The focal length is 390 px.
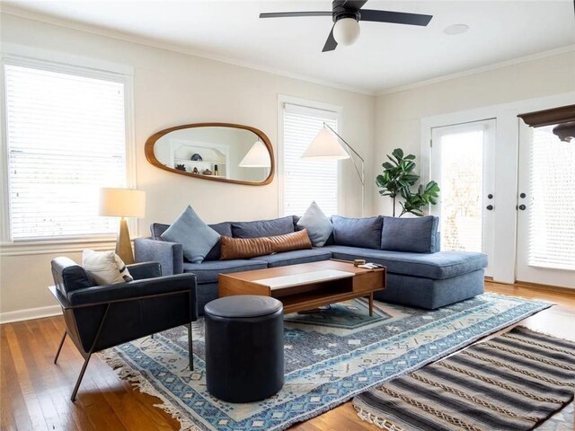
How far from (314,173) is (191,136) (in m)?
1.97

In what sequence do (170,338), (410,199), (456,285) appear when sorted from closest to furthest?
(170,338)
(456,285)
(410,199)

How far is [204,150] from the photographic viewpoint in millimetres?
4598

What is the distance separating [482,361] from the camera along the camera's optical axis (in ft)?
8.05

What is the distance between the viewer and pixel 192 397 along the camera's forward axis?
2016mm

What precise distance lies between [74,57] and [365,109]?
4.20m

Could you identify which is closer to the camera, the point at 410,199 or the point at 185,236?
the point at 185,236

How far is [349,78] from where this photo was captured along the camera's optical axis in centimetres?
560

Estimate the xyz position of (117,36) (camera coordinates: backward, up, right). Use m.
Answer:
(-3.96, 1.82, -1.73)

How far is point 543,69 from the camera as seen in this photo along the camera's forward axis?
4.60 metres

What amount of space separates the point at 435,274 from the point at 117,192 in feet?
9.60

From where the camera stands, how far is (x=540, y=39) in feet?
13.7

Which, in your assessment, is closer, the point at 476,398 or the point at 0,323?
the point at 476,398

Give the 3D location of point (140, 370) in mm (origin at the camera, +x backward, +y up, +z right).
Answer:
(-2373, -943, -894)

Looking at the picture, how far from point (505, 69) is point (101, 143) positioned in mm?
4841

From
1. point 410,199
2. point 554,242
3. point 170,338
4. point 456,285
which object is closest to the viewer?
point 170,338

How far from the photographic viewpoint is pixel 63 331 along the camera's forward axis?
3174 millimetres

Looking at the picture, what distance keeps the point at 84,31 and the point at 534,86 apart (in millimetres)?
5000

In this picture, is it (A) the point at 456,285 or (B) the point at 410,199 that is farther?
(B) the point at 410,199

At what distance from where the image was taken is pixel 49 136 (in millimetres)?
3631

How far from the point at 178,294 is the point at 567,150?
449cm

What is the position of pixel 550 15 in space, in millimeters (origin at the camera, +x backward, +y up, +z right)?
(-3617, 1854, 2438)

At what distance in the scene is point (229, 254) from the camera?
401cm
